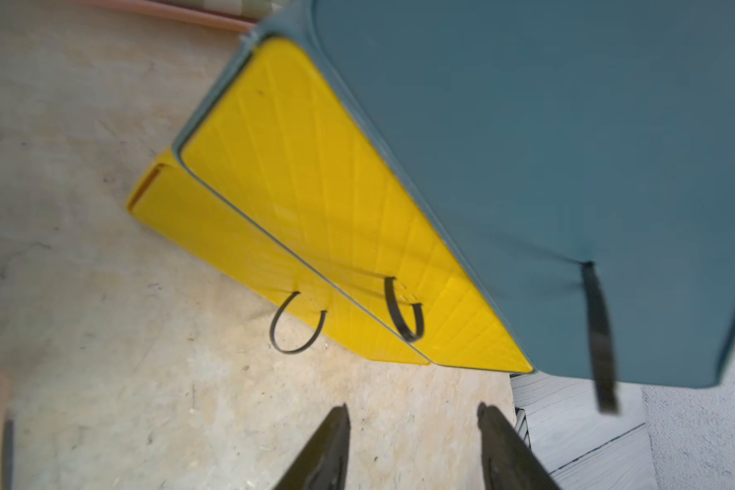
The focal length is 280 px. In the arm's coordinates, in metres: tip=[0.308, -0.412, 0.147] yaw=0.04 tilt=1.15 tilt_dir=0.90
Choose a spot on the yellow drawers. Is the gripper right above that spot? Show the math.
Yellow drawers: pixel (327, 199)
Where the gripper would land: (226, 385)
Error right in the image ≈ -0.034 m (measured parallel to the ground, though from here the point appears right of the landing spot)
Error up in the image ≈ 0.063 m
Image right, in the arm's axes = (cos(yaw), sin(yaw)) = (cos(0.04), sin(0.04)) = (0.999, 0.040)
Image up, in the arm's axes = (-sin(yaw), cos(yaw)) = (-0.040, 0.999)
Move = error right · image right + error up · image up = -0.034 · (0.999, 0.040) + 0.063 · (-0.040, 0.999) = (-0.036, 0.062) m
Target = tip + move = (0.308, -0.412) + (-0.036, 0.062) = (0.272, -0.350) m
Length of the move = √((-0.036)² + 0.062²) = 0.072 m
Lined up (within 0.02 m)? 0.072 ≥ 0.02, so no
